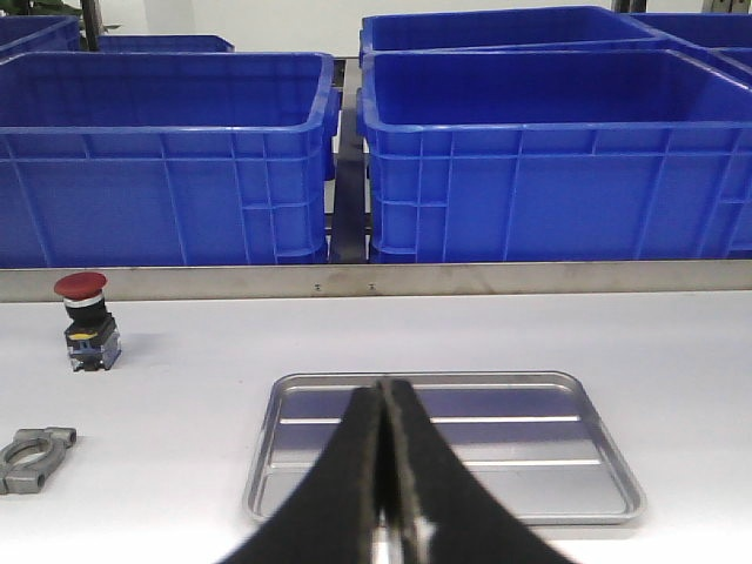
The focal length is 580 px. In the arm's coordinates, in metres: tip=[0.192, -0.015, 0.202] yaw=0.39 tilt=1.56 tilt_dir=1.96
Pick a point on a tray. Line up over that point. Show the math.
Tray: pixel (517, 442)
Where the gripper would land: below the image
Error right in the image ≈ 0.094 m
Error up in the image ≈ 0.232 m
Image right, in the arm's axes = (cos(yaw), sin(yaw)) = (cos(0.39), sin(0.39)) = (0.925, 0.380)
Image up, in the arm's axes = (-sin(yaw), cos(yaw)) = (-0.380, 0.925)
Move = error right × image right + error up × image up = 0.094 × (0.925, 0.380) + 0.232 × (-0.380, 0.925) = (-0.001, 0.250) m
Goal = tip + move = (0.192, -0.015) + (-0.001, 0.250) = (0.191, 0.235) m
Length of the move = √((-0.001)² + 0.250²) = 0.250 m
Lined up before the move (within 0.02 m)? 0.250 ≥ 0.02, so no
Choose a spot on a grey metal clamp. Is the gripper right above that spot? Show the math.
Grey metal clamp: pixel (34, 456)
Where the gripper would land: below the image
Error right in the image ≈ -0.230 m
Error up in the image ≈ 0.220 m
Image right, in the arm's axes = (cos(yaw), sin(yaw)) = (cos(0.39), sin(0.39)) = (0.925, 0.380)
Image up, in the arm's axes = (-sin(yaw), cos(yaw)) = (-0.380, 0.925)
Move = error right × image right + error up × image up = -0.230 × (0.925, 0.380) + 0.220 × (-0.380, 0.925) = (-0.296, 0.116) m
Goal = tip + move = (0.192, -0.015) + (-0.296, 0.116) = (-0.104, 0.101) m
Length of the move = √((-0.296)² + 0.116²) = 0.318 m
Lined up (within 0.02 m)? 0.318 ≥ 0.02, so no
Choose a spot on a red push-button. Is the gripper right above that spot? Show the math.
Red push-button: pixel (86, 319)
Where the gripper would land: below the image
Error right in the image ≈ -0.236 m
Error up in the image ≈ 0.327 m
Image right, in the arm's axes = (cos(yaw), sin(yaw)) = (cos(0.39), sin(0.39)) = (0.925, 0.380)
Image up, in the arm's axes = (-sin(yaw), cos(yaw)) = (-0.380, 0.925)
Move = error right × image right + error up × image up = -0.236 × (0.925, 0.380) + 0.327 × (-0.380, 0.925) = (-0.343, 0.213) m
Goal = tip + move = (0.192, -0.015) + (-0.343, 0.213) = (-0.151, 0.198) m
Length of the move = √((-0.343)² + 0.213²) = 0.404 m
Lined up (within 0.02 m)? 0.404 ≥ 0.02, so no
